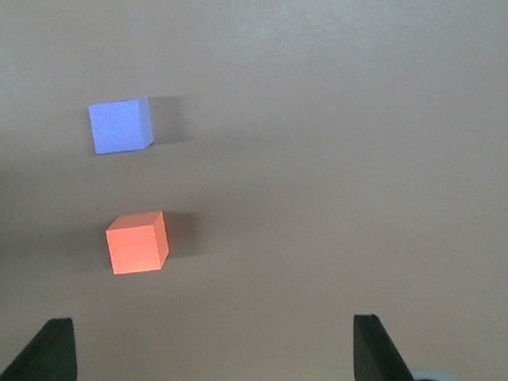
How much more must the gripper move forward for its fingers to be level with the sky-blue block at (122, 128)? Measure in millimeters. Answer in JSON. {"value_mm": 411}
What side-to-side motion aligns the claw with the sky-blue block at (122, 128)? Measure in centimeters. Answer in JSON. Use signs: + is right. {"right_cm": -13.3}
